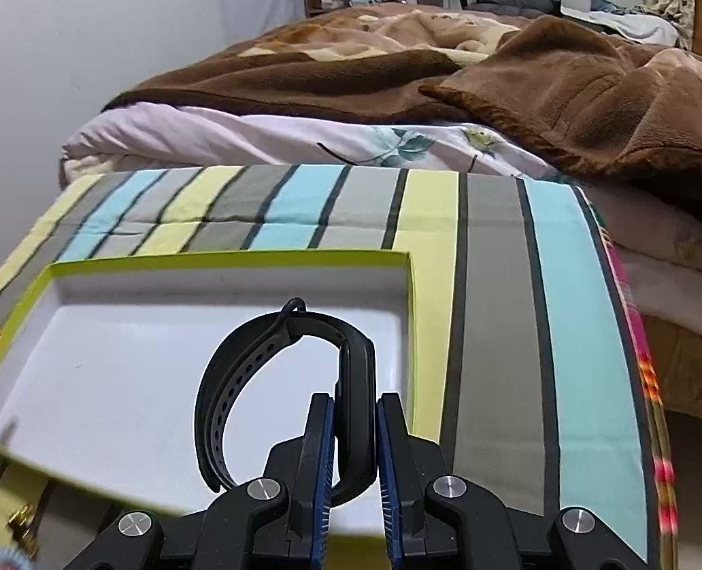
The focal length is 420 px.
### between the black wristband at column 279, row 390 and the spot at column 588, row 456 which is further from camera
Out of the black wristband at column 279, row 390 and the spot at column 588, row 456, the one further from the camera is the black wristband at column 279, row 390.

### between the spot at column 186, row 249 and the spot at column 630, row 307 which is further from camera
Out of the spot at column 186, row 249 and the spot at column 630, row 307, the one further from the camera is the spot at column 186, row 249.

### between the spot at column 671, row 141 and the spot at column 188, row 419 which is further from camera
Out of the spot at column 671, row 141 and the spot at column 188, row 419, the one further from the camera is the spot at column 671, row 141.

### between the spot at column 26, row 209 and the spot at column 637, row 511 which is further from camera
Out of the spot at column 26, row 209 and the spot at column 637, row 511, the one further from the camera is the spot at column 26, row 209.

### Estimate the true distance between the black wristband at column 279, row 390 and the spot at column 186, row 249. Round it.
Straight-line distance, the black wristband at column 279, row 390 to the spot at column 186, row 249: 16 cm.

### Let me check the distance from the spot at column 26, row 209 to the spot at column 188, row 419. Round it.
The spot at column 26, row 209 and the spot at column 188, row 419 are 134 cm apart.

